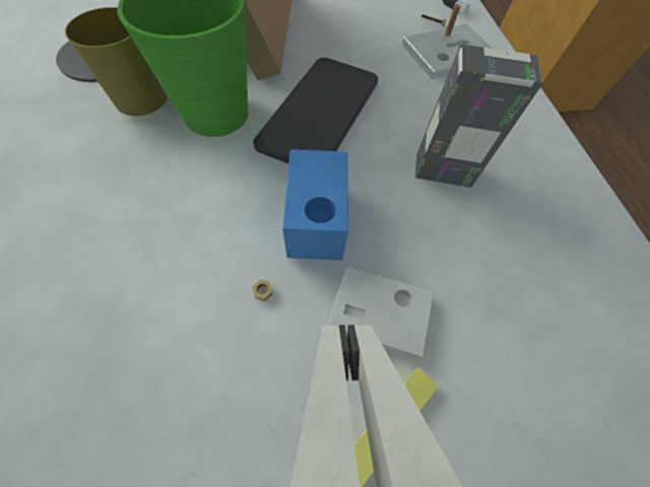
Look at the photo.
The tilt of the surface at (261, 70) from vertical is 0 degrees.
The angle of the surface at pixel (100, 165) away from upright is 90 degrees.
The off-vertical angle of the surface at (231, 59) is 8 degrees.
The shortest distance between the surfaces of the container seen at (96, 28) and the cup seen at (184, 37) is 11 millimeters.
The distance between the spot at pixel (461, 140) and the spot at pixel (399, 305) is 133 millimeters.
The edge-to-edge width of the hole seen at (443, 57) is 14 millimeters.
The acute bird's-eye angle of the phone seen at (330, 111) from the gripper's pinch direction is 64 degrees.
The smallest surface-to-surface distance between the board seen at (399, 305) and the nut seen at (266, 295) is 44 millimeters.
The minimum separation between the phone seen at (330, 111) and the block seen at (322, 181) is 13 millimeters.
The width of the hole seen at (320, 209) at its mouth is 21 millimeters.
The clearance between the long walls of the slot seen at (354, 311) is 7 millimeters.
